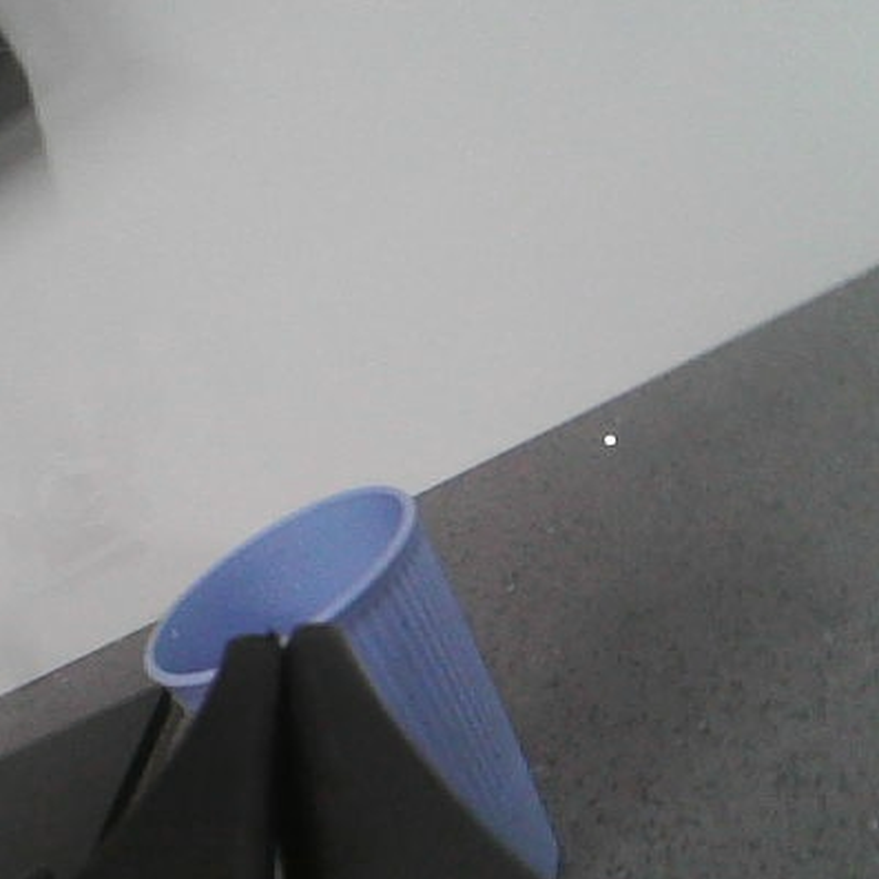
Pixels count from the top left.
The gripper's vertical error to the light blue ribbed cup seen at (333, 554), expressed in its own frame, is 7.6 centimetres down.
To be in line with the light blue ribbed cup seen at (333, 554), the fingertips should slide 1.4 centimetres right.
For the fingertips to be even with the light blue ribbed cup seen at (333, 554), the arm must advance 17.9 centimetres.
